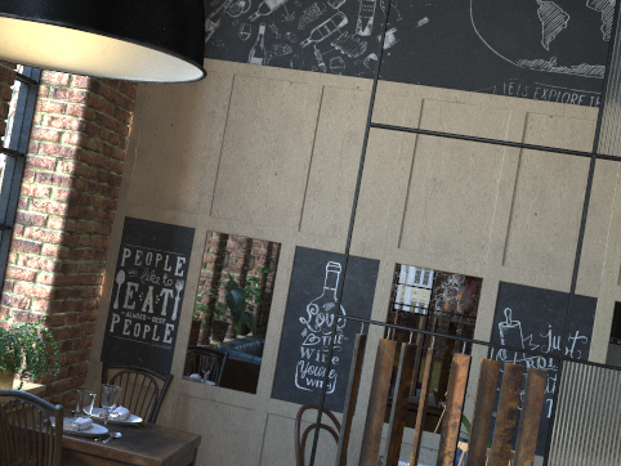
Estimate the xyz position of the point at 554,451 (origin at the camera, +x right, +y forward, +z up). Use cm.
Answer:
(77, 392, -70)

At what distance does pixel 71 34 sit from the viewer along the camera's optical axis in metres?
2.04

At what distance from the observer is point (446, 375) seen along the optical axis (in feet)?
18.6

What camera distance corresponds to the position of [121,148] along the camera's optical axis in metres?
5.81

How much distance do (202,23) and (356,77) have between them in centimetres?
404

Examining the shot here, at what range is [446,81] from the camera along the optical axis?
5.75 meters

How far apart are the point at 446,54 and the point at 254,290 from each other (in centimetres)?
149

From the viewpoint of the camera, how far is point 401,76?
18.9ft

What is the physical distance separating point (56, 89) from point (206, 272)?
128 centimetres

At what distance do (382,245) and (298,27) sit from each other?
118 centimetres

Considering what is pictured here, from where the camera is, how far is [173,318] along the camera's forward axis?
19.1 ft

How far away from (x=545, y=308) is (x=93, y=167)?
7.29ft

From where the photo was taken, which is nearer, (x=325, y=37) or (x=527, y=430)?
(x=527, y=430)

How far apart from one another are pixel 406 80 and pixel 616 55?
6.25ft

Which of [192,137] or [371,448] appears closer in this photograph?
[371,448]

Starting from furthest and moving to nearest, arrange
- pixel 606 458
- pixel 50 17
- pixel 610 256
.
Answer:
pixel 610 256, pixel 606 458, pixel 50 17

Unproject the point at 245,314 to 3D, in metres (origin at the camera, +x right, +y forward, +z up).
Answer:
(-0.33, 5.79, -0.41)

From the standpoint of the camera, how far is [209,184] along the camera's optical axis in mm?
5824

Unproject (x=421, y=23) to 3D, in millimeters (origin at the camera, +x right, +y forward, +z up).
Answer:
(540, 5770, 1037)

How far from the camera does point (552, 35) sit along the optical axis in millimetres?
5706

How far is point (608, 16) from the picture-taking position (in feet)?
18.6

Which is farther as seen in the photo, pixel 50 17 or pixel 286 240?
pixel 286 240

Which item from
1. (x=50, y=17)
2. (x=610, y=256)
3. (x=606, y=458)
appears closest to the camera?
(x=50, y=17)
